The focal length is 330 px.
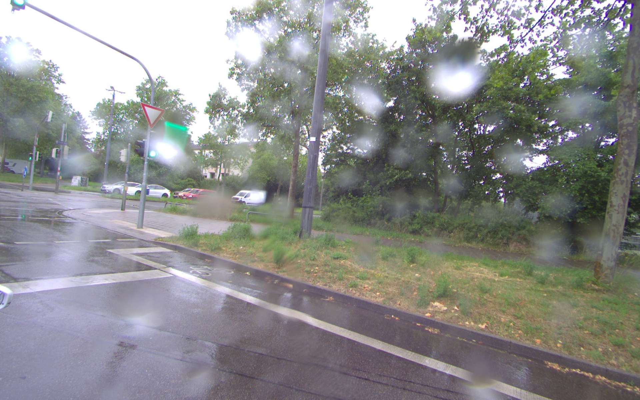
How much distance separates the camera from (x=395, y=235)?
1430 cm

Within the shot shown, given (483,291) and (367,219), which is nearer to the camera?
(483,291)

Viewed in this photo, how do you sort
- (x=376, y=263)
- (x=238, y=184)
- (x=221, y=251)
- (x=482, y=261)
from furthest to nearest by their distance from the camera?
(x=238, y=184), (x=482, y=261), (x=221, y=251), (x=376, y=263)

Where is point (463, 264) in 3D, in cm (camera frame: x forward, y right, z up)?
(835, 360, -135)

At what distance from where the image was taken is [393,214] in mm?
17751

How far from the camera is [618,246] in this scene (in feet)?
20.9

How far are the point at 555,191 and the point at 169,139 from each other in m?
40.3

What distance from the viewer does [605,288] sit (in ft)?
21.0

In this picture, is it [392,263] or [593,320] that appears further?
[392,263]

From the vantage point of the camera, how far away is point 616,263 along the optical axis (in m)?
6.44

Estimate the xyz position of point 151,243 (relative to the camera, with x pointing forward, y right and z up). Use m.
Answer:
(8.99, -4.65, -0.89)

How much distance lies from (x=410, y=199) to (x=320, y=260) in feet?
36.4

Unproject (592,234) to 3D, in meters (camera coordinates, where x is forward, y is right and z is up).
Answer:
(12.97, 10.69, -0.99)

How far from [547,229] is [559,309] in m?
9.65

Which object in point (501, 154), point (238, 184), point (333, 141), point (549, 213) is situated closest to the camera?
point (549, 213)

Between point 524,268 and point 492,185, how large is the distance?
333 inches

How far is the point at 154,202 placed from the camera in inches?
1047

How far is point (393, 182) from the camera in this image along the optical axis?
1677cm

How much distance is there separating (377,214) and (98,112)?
36.1m

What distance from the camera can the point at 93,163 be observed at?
69.6 metres

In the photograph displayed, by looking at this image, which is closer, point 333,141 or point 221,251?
point 221,251

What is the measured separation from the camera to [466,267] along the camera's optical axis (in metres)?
7.79

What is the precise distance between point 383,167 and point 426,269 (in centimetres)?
1392
